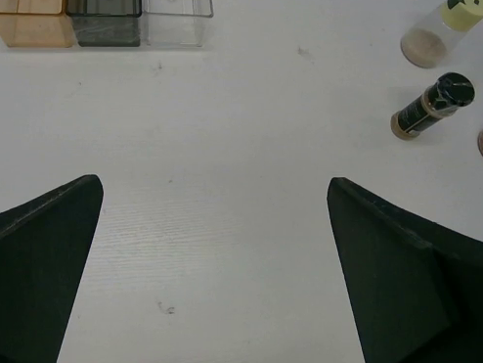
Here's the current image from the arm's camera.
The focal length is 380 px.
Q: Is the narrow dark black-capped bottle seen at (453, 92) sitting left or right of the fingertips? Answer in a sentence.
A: To bring the tool in line with the narrow dark black-capped bottle seen at (453, 92), nudge it right.
